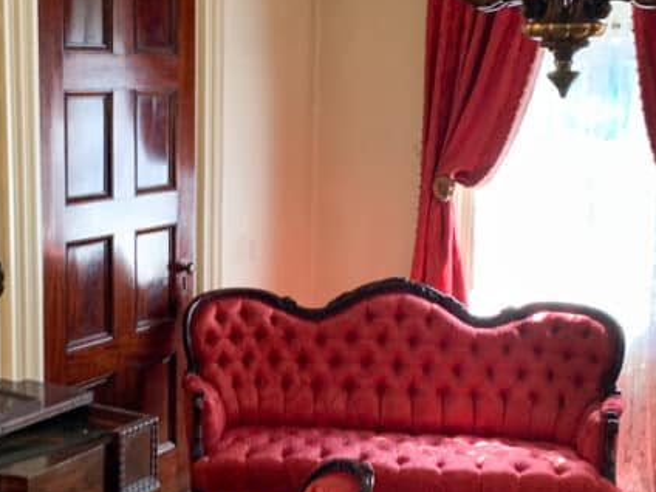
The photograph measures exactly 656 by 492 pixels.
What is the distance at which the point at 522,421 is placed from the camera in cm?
520

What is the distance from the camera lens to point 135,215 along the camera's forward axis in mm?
4980

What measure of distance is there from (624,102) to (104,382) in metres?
2.53

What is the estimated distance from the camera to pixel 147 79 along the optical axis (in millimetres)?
4976

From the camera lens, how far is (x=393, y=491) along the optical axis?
4763 mm

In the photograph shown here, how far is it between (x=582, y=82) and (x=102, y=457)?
307 cm

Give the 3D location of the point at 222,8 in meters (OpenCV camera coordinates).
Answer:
(-0.45, -1.00, 5.40)

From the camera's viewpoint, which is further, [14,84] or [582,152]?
[582,152]

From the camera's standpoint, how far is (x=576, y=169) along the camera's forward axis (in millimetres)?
5779

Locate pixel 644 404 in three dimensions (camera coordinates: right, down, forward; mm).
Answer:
(1373, 692, 5674)

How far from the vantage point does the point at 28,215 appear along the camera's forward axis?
4.38 m

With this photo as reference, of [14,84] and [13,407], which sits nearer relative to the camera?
[13,407]

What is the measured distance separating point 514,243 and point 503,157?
16.8 inches

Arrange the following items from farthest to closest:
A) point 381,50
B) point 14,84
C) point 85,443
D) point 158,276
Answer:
point 381,50 > point 158,276 > point 14,84 > point 85,443

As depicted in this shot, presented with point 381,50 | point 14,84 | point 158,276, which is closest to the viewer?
point 14,84

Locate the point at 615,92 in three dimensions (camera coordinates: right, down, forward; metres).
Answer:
(1.24, -0.66, 5.64)

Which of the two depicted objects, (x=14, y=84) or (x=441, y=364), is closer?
(x=14, y=84)

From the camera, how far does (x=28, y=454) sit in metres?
3.50

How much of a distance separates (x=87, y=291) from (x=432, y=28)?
2.12 m

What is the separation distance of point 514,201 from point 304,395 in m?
1.41

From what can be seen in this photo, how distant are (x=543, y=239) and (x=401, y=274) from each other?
724mm

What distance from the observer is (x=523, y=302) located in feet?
19.6

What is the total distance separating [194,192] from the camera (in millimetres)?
5352
